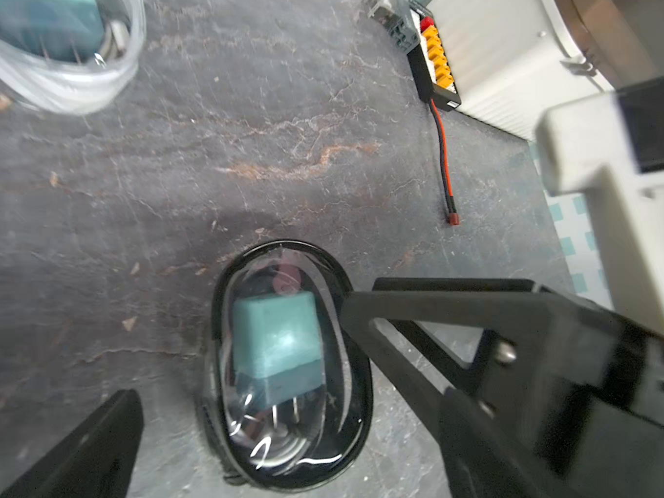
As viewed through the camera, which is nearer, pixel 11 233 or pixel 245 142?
pixel 11 233

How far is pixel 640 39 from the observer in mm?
408

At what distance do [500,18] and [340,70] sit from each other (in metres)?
0.233

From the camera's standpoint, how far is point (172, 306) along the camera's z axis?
0.160 meters

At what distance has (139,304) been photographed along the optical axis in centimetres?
15.0

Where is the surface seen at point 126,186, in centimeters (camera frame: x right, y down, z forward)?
(-10.8, -3.1, 15.7)

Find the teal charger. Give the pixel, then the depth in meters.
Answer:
[276, 340], 0.153 meters

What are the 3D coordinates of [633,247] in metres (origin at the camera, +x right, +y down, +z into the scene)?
(0.102, -0.001, 0.130)

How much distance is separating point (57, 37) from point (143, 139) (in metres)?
0.055

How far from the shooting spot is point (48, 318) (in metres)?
0.125

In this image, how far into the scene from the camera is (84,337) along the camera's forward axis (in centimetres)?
13.2

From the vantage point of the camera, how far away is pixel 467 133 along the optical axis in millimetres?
477

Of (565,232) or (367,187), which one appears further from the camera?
(565,232)

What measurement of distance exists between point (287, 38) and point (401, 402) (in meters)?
0.289

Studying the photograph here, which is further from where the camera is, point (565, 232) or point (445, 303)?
point (565, 232)

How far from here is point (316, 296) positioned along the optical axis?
0.580 ft

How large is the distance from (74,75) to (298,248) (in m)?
0.127

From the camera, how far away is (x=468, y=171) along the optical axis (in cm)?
44.6
